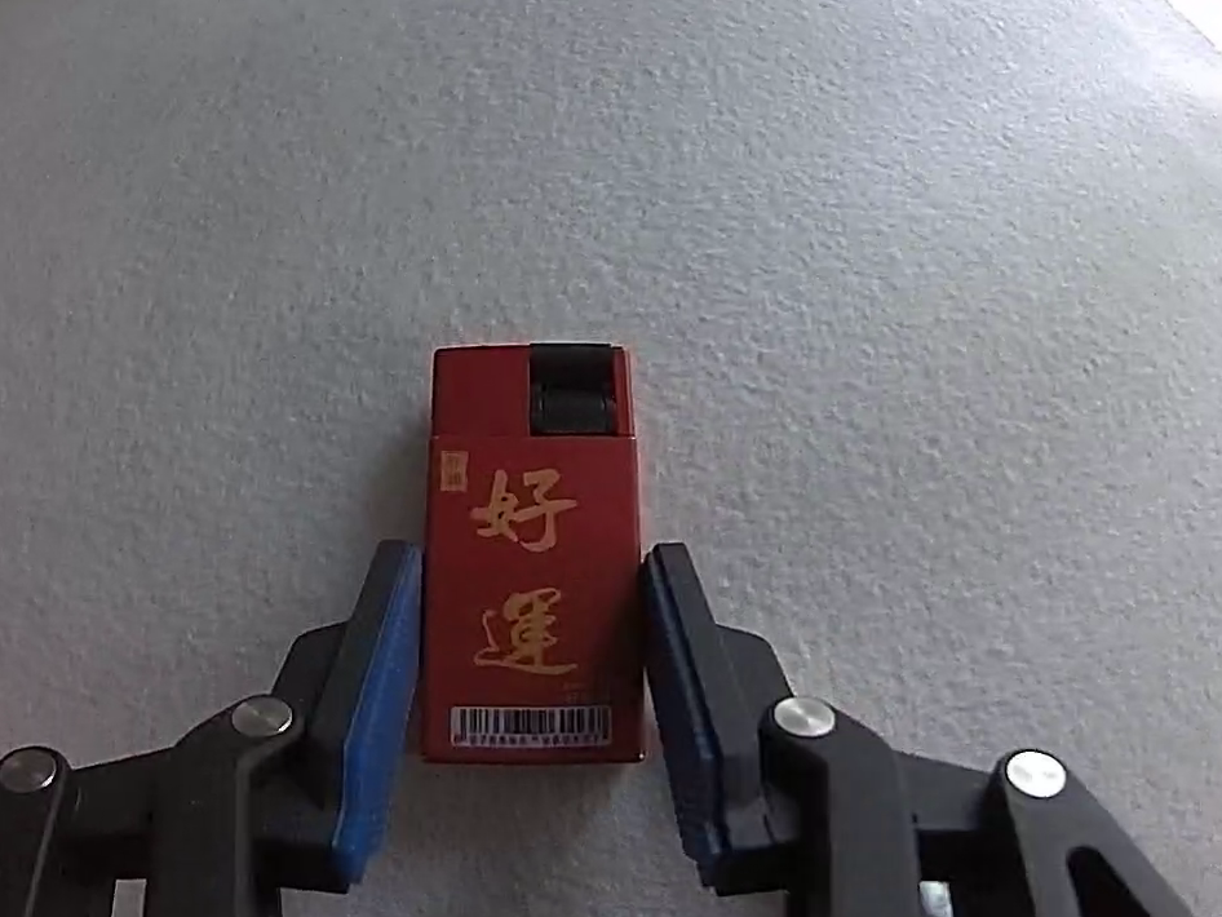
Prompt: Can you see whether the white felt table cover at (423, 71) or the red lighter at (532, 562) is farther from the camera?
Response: the white felt table cover

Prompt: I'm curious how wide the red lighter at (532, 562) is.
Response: Close to 3.2 centimeters.

